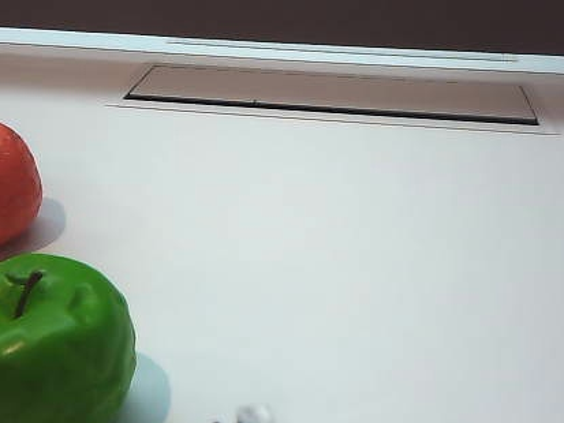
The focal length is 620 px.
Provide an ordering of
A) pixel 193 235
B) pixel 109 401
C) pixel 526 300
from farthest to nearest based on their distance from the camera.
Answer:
pixel 193 235
pixel 526 300
pixel 109 401

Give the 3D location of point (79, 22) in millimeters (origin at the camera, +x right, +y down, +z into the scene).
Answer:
(-219, -205, 672)

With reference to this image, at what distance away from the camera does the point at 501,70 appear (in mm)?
651

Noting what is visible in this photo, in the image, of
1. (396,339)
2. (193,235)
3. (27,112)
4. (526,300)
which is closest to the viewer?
(396,339)

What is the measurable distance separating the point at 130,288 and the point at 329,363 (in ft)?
0.398

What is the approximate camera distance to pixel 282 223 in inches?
15.95

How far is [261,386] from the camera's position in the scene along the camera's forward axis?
11.45 inches

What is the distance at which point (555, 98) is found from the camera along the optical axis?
1.926ft

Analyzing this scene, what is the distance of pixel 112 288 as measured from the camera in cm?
25.3

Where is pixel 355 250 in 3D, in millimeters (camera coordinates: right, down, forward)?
(45, 24, 381)

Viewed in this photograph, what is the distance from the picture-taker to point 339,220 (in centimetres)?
40.9

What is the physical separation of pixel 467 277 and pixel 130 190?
0.235 metres

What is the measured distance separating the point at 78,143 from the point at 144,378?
265 mm

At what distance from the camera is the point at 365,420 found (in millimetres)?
275

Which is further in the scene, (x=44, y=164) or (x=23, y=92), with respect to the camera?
(x=23, y=92)

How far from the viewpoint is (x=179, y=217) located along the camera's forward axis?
1.348ft

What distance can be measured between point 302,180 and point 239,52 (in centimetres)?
28.9

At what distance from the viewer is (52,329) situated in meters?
0.224

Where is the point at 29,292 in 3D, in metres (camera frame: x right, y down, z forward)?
(-0.095, 0.030, 0.236)

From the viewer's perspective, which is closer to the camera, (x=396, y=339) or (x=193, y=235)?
(x=396, y=339)

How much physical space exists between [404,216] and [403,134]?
0.128 meters

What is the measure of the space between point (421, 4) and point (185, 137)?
0.282 metres

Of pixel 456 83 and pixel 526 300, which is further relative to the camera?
pixel 456 83
